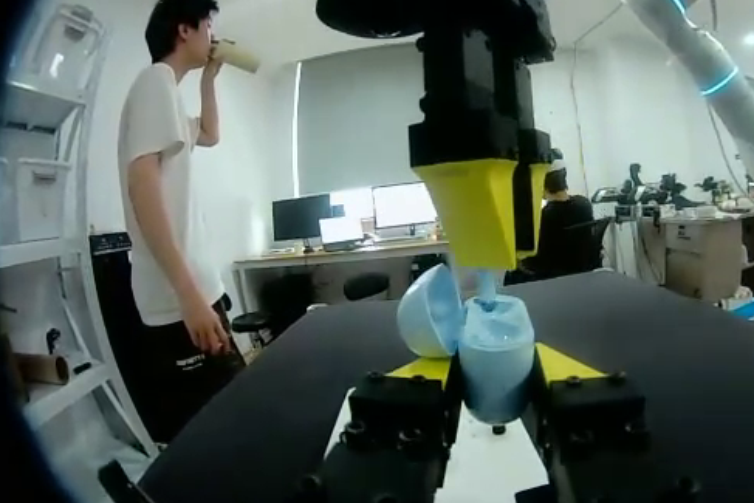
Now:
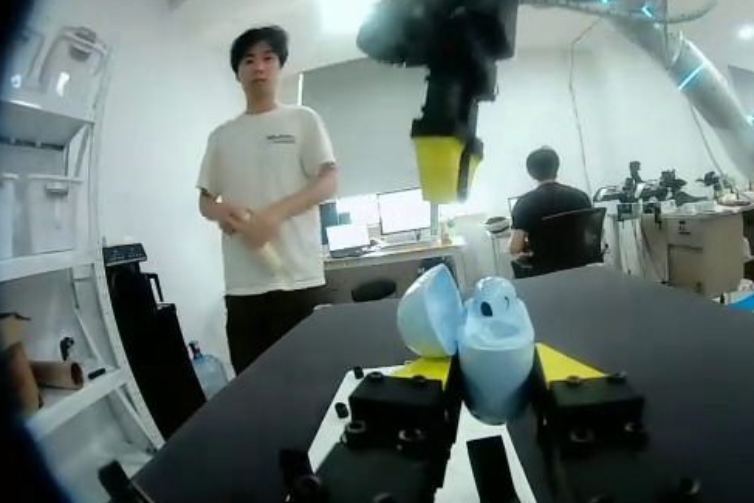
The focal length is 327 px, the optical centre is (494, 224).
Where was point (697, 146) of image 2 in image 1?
[704, 152]
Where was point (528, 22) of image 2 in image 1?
hidden
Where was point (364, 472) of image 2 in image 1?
on the gripper
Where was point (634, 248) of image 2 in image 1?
[631, 250]
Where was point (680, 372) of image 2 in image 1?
[713, 390]
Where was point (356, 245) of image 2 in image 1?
[349, 238]
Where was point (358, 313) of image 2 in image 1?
[356, 313]
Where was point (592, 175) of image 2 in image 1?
[590, 176]
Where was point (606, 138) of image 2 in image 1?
[606, 139]
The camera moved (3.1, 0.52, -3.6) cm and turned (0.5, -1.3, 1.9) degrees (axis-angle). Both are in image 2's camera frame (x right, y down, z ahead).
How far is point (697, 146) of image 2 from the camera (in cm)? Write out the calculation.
Match in image 1: (704, 152)
Lens distortion: too large to triangulate
Depth: about 286.0 cm
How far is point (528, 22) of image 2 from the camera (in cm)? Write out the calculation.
Match in image 1: hidden, so can't triangulate
Depth: about 241.1 cm
